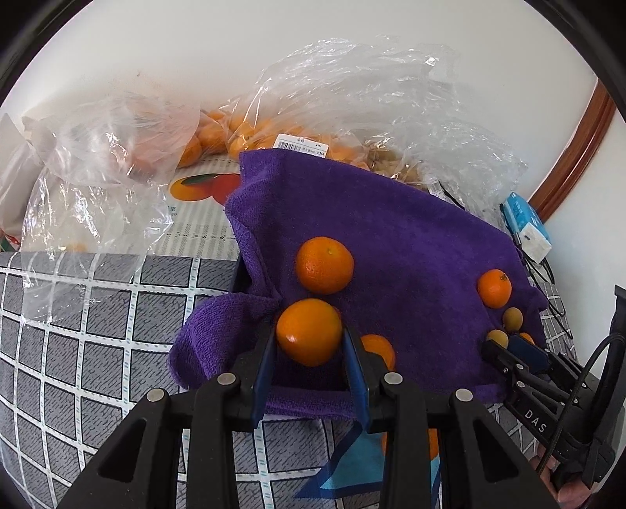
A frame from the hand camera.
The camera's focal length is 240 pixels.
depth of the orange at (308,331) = 105 mm
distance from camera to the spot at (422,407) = 61 mm
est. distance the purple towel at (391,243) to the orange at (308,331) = 147 mm
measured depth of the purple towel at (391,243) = 217 mm
